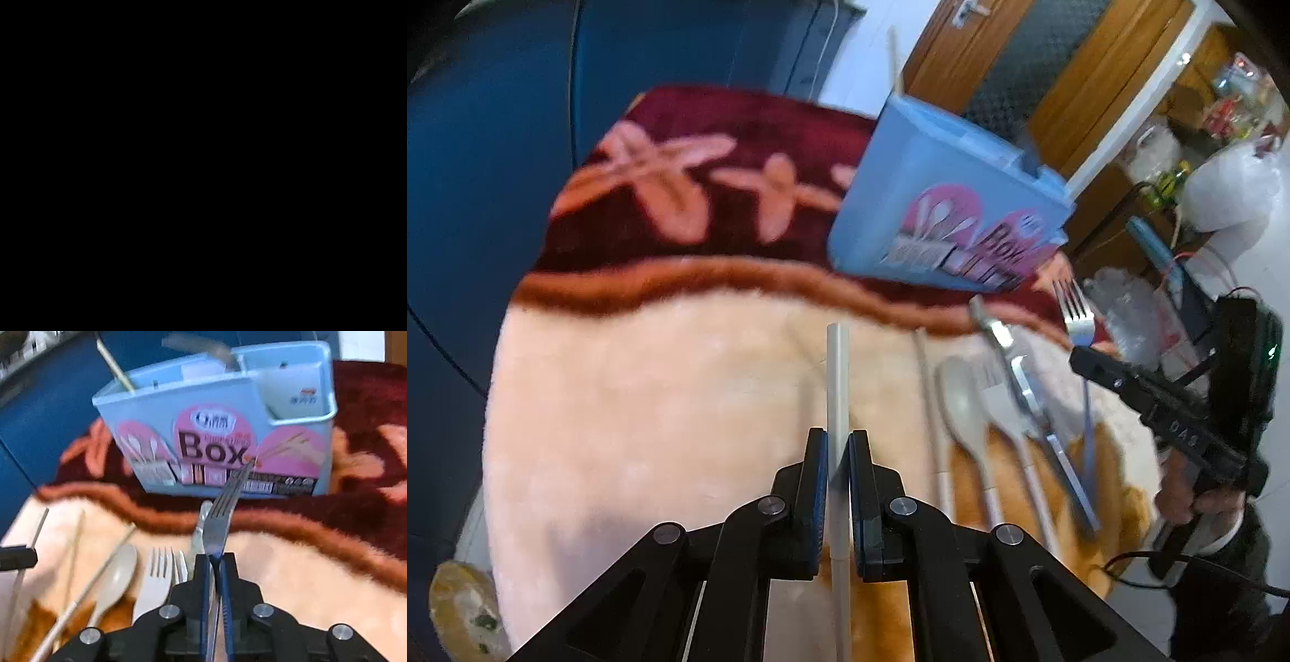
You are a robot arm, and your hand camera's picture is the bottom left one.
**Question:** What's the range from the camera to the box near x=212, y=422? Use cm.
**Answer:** The camera sees the box near x=212, y=422 at a depth of 17.1 centimetres.

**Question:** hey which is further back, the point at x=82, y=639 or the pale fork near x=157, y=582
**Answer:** Of the point at x=82, y=639 and the pale fork near x=157, y=582, the camera is farther from the pale fork near x=157, y=582.

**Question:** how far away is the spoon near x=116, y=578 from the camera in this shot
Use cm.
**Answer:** Seen from the camera, the spoon near x=116, y=578 lies at a depth of 18.6 centimetres.

